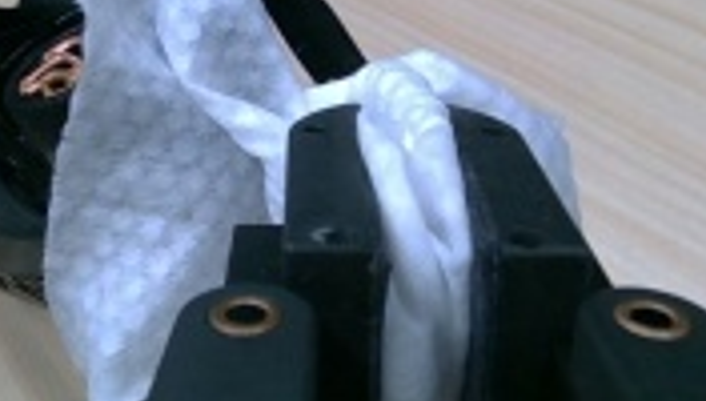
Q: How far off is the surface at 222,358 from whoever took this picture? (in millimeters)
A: approx. 64 mm
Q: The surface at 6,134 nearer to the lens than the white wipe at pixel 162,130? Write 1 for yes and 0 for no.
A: 0
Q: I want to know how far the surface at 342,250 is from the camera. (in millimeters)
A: approx. 73 mm
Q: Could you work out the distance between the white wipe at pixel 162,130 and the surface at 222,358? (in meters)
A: approx. 0.048 m
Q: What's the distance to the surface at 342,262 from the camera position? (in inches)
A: approx. 2.9 in
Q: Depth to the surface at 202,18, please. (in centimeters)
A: approx. 10.7 cm
